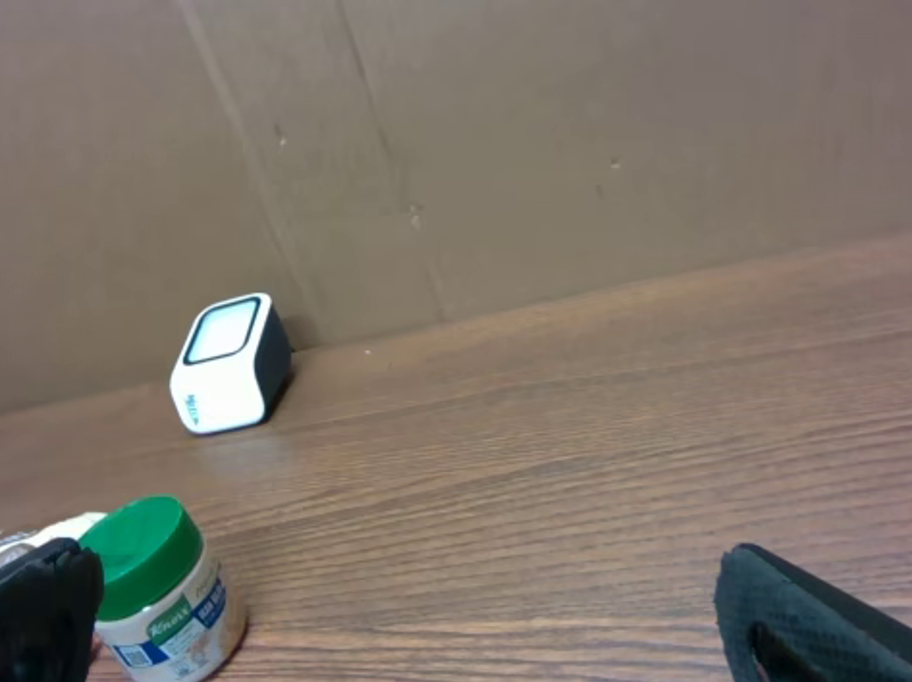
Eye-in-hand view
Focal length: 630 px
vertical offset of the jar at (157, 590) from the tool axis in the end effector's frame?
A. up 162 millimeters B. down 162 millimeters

B.

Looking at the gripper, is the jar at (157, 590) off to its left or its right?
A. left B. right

A.

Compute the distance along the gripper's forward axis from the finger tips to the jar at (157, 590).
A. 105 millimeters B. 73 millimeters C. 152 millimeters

C.

